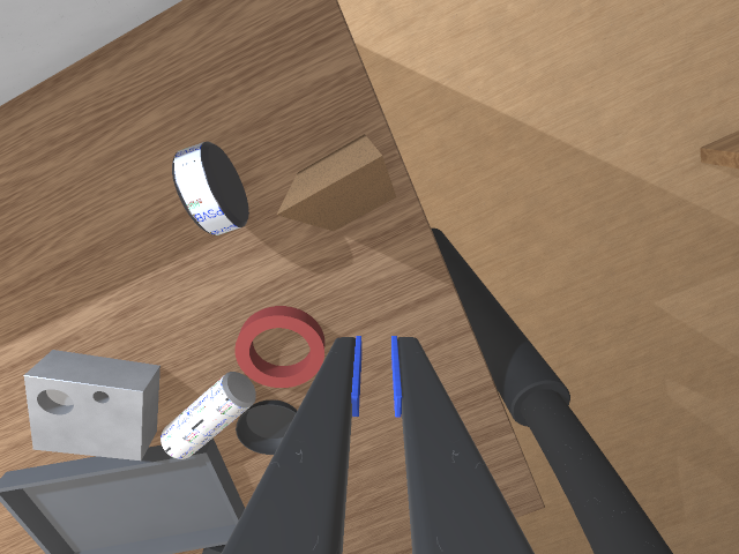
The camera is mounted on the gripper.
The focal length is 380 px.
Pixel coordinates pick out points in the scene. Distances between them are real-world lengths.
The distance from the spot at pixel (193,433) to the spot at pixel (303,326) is 20.2 cm.
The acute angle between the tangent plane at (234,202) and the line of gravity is 0 degrees.
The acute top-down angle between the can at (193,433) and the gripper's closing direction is 41 degrees.
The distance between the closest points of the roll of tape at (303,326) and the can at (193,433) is 1.6 cm.
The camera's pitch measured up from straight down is 25 degrees.
